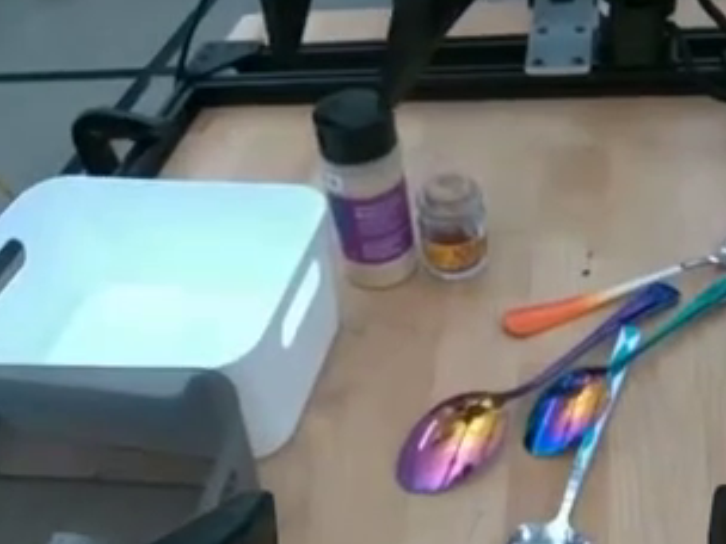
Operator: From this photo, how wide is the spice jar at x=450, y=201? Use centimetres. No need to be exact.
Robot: 4cm
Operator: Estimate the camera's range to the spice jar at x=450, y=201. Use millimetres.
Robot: 447mm
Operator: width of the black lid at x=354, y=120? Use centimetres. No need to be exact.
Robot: 4cm
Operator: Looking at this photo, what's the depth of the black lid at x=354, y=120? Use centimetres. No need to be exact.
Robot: 41cm
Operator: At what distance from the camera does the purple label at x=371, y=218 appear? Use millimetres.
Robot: 443mm
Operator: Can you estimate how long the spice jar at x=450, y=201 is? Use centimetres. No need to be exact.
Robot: 6cm
